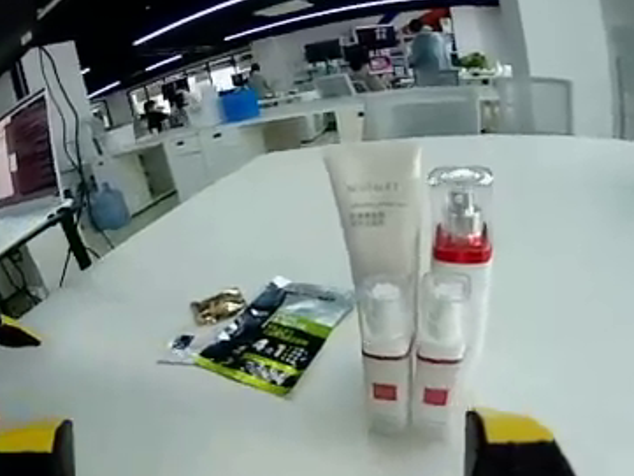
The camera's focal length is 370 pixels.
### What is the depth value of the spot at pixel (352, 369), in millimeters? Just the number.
296

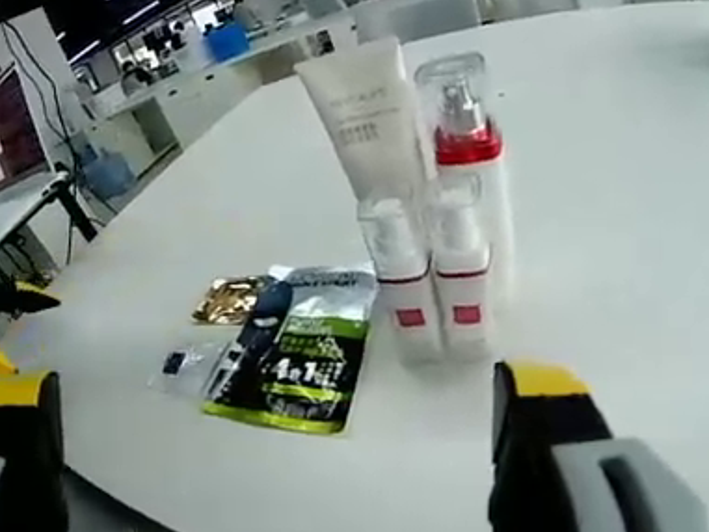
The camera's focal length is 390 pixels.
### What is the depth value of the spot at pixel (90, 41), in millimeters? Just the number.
3755

